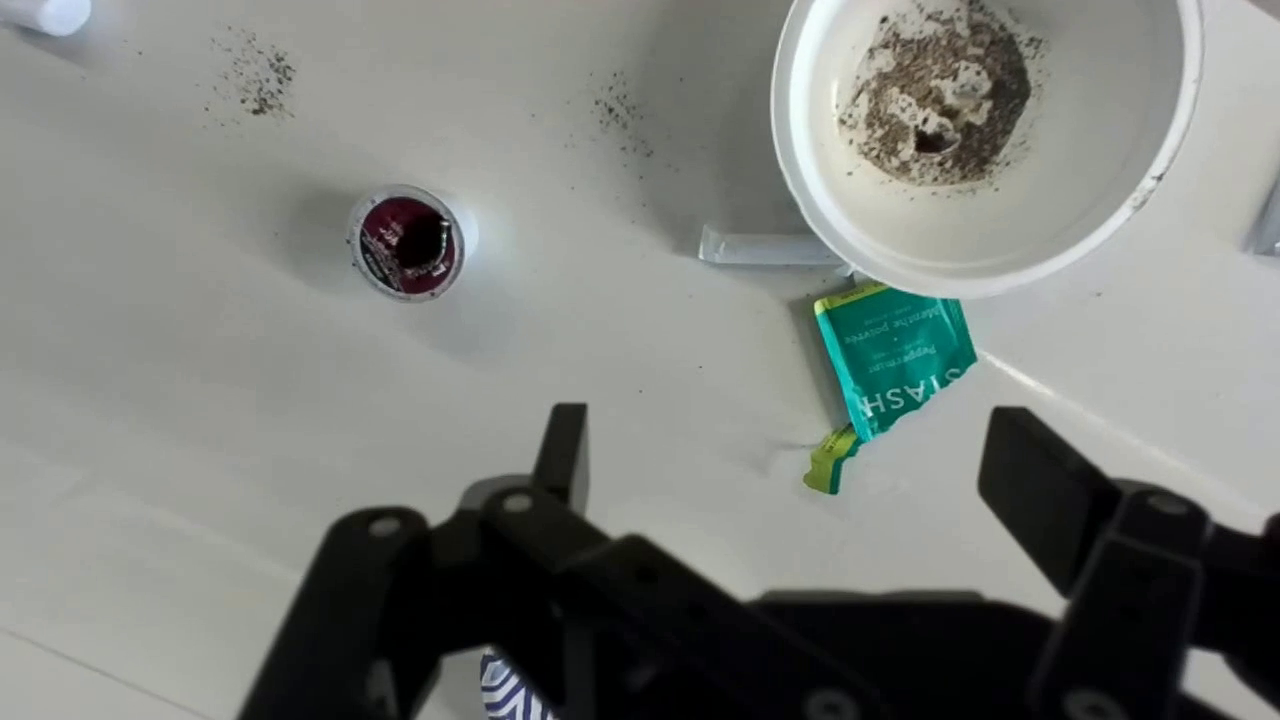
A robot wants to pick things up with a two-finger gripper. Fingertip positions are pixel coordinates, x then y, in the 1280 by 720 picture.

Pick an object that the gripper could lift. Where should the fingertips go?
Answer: [[392, 160], [463, 306]]

